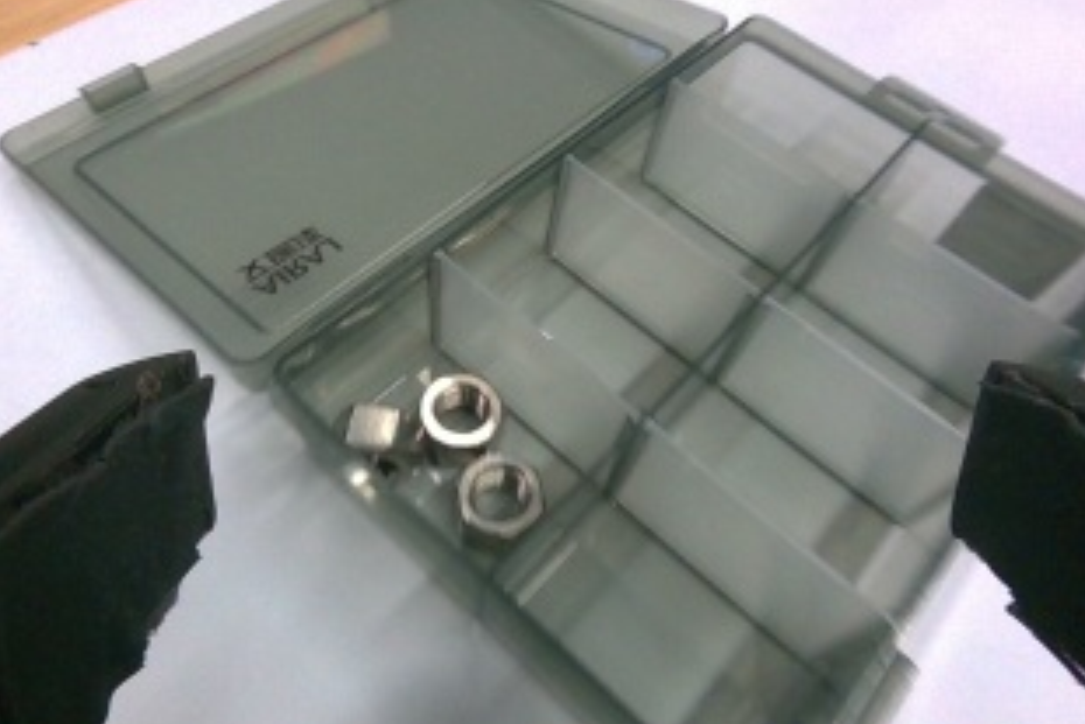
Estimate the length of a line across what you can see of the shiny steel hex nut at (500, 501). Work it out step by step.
Real size ≈ 2.1 cm
Endpoints: (500, 456), (500, 543)
Apparent size = 543 − 456 = 87 px
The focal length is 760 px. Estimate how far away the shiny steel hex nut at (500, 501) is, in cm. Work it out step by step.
Depth = focal length × real size ÷ apparent size = 760 × 2.1 ÷ 87 = 18.3 cm
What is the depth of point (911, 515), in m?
0.195
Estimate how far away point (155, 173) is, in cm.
23.0
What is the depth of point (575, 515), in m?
0.193
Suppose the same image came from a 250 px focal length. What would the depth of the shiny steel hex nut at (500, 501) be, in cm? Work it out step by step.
Depth = focal length × real size ÷ apparent size = 250 × 2.1 ÷ 87 = 6.0 cm
